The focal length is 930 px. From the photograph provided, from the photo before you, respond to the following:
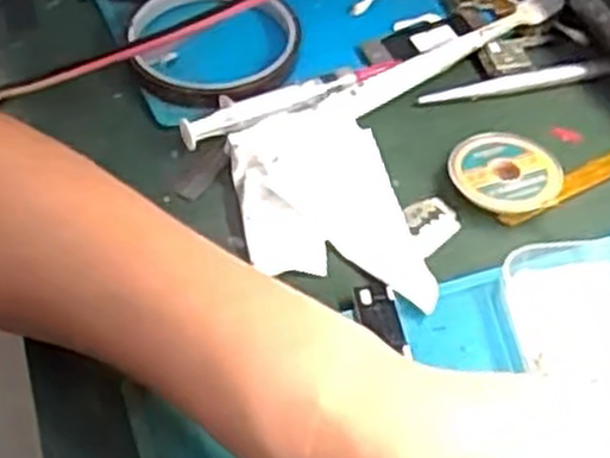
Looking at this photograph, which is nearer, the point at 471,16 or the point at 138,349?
the point at 138,349

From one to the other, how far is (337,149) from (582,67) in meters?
0.132

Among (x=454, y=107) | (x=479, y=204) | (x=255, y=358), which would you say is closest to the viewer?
(x=255, y=358)

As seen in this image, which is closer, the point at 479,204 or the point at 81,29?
the point at 479,204

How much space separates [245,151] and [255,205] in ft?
0.078

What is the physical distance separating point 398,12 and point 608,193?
14.2cm

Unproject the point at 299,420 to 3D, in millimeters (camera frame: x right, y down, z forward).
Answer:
(-2, 51, 255)

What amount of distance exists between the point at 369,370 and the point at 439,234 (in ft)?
0.443

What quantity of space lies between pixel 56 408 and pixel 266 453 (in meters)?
0.102

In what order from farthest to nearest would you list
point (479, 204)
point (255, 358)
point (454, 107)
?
point (454, 107), point (479, 204), point (255, 358)

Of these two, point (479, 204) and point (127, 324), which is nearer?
point (127, 324)

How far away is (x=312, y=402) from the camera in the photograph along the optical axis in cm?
25.7

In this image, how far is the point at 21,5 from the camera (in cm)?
47.6

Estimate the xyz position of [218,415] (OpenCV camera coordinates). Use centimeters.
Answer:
(-2.5, 5.2, 26.4)

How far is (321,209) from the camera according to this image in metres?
0.397

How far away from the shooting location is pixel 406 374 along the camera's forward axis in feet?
0.899

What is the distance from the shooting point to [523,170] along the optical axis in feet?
1.319

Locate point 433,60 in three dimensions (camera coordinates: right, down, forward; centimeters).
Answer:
(6.1, -8.1, 44.9)

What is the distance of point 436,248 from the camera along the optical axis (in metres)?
0.388

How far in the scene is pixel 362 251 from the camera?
1.259 ft

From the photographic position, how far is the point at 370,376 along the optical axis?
268 mm

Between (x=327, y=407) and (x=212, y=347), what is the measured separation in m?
0.035

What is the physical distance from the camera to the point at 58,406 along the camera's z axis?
0.328 meters
